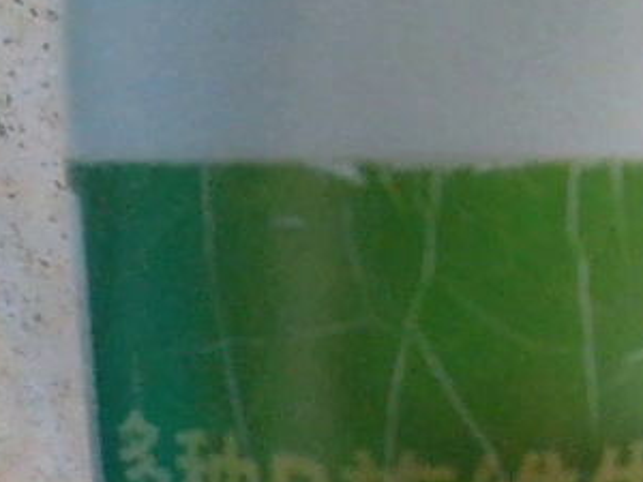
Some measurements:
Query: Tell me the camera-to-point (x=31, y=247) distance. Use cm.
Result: 21.6 centimetres, roughly.
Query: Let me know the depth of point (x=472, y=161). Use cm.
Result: Roughly 4.6 centimetres from the viewpoint.
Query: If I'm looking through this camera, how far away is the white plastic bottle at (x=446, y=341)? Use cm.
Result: It's roughly 4.7 centimetres from the lens.
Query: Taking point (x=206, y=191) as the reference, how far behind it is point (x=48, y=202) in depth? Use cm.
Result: 15.2 centimetres more distance.
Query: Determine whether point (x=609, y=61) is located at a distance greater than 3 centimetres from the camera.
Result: Yes
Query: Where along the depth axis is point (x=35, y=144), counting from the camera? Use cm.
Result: The camera is 19.4 centimetres from point (x=35, y=144).
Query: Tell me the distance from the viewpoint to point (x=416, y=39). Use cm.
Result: Point (x=416, y=39) sits about 4.7 centimetres away.
